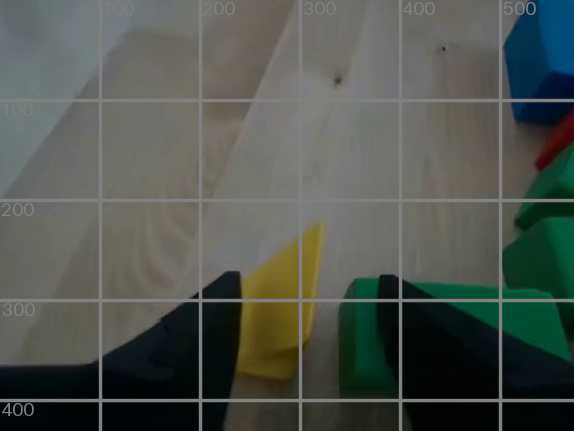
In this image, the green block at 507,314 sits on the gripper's right.
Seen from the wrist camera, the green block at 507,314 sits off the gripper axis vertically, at 1.0 centimeters down.
